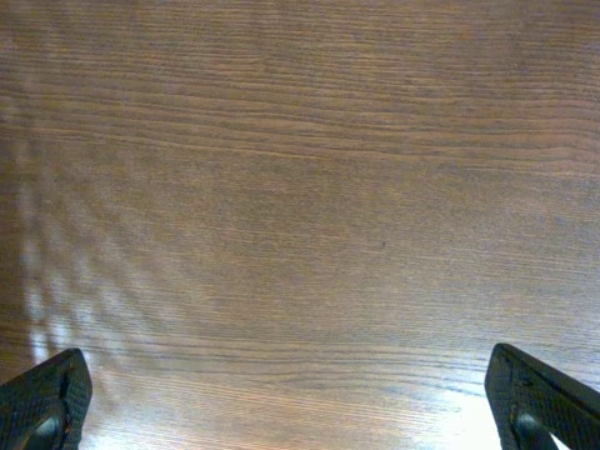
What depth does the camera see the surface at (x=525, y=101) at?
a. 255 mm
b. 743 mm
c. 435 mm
a. 255 mm
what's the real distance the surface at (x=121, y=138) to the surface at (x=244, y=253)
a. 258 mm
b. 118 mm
b. 118 mm
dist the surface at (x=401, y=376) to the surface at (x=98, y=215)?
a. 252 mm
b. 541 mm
a. 252 mm
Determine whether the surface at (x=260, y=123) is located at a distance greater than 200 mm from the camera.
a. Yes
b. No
a. Yes
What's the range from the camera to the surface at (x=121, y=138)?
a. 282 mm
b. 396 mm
a. 282 mm
